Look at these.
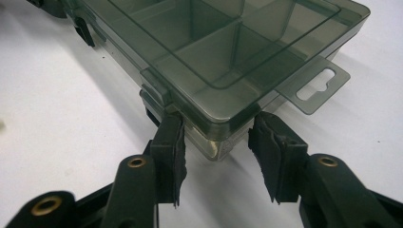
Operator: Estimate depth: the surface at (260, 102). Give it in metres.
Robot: Around 0.081 meters.
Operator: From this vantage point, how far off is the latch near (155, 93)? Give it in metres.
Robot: About 0.086 meters.
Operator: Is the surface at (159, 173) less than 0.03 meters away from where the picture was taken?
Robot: no
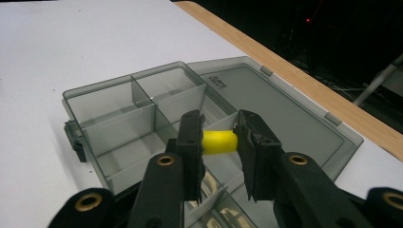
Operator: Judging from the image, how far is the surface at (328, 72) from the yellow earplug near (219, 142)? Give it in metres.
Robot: 1.986 meters or so.
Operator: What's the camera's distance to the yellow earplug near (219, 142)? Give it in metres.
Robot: Its depth is about 0.093 meters.
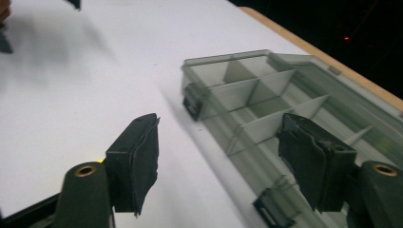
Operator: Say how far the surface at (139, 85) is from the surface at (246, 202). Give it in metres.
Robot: 0.166 meters or so.
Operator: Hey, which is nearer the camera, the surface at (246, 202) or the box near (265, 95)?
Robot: The surface at (246, 202) is closer to the camera.
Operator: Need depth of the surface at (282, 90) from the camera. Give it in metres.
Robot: Depth: 0.265 meters.
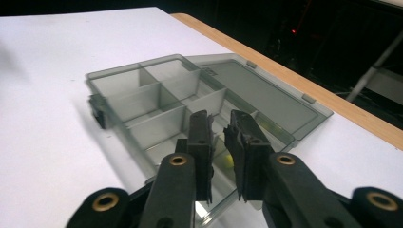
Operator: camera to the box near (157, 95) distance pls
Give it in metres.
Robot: Roughly 0.247 meters from the viewpoint.
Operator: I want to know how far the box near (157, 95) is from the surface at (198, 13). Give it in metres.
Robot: Best guess: 1.318 meters.
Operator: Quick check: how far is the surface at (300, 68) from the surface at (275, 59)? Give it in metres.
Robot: The distance is about 0.230 meters.
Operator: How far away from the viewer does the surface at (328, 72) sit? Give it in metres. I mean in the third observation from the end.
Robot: It's roughly 1.730 meters from the lens.
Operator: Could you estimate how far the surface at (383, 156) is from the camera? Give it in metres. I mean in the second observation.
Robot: The camera is 0.253 meters from the surface at (383, 156).
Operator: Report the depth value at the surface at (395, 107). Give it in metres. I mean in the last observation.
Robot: 1.579 meters, roughly.
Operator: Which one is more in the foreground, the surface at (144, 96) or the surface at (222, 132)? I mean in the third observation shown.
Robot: It's the surface at (222, 132).
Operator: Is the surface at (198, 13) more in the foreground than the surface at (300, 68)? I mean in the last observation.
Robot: yes
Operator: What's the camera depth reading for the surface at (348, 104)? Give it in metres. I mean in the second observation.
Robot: About 0.354 meters from the camera.
